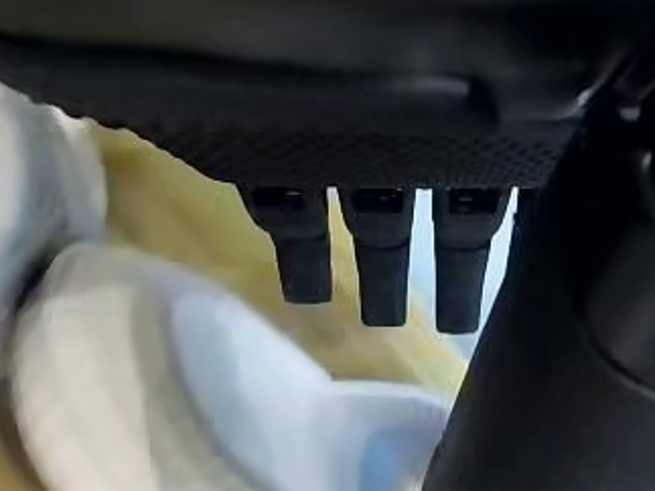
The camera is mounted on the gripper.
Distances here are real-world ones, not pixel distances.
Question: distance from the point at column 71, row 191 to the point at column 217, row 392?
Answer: about 6.5 centimetres

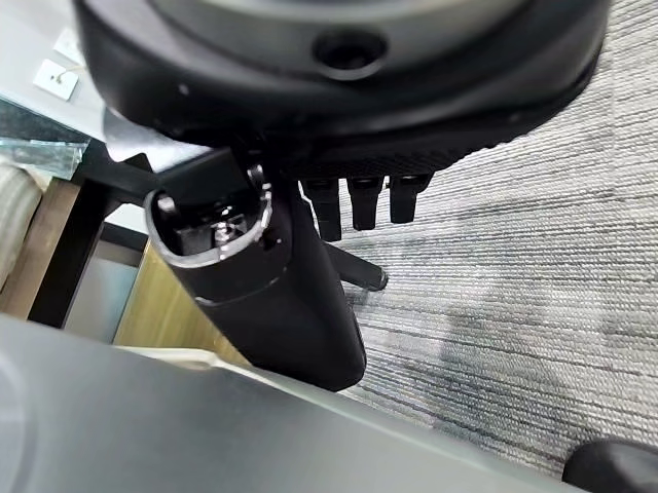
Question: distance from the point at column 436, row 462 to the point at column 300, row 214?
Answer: about 9.3 centimetres

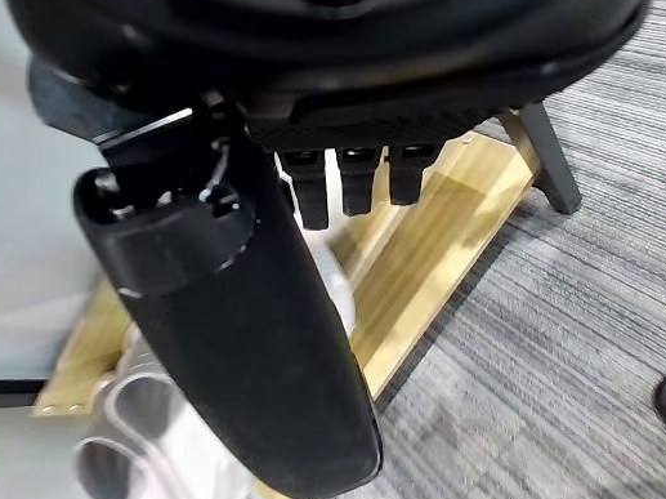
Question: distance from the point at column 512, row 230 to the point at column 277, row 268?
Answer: about 52.9 centimetres

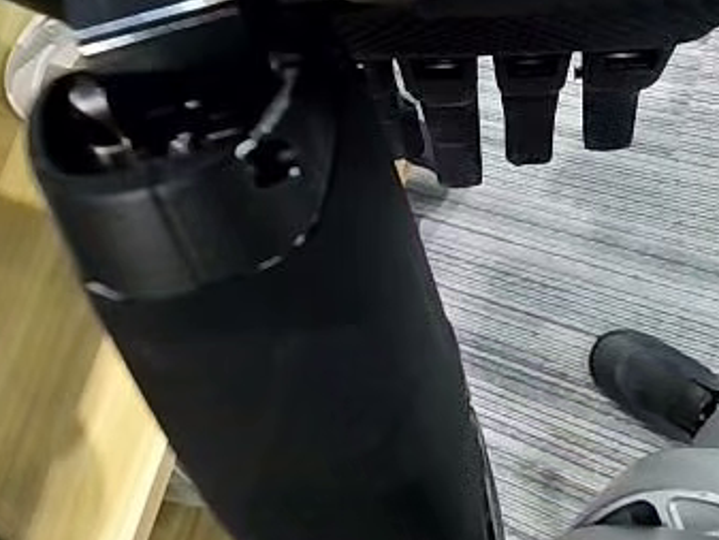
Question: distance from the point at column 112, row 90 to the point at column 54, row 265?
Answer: about 43.3 centimetres

